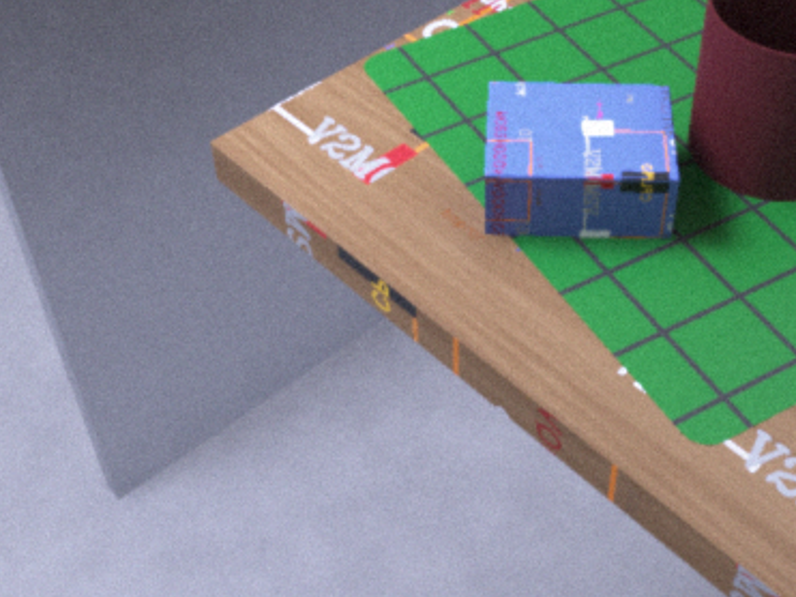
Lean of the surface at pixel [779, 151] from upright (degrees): 1 degree
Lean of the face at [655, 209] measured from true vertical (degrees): 0 degrees
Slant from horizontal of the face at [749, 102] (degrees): 90 degrees
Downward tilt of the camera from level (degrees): 47 degrees
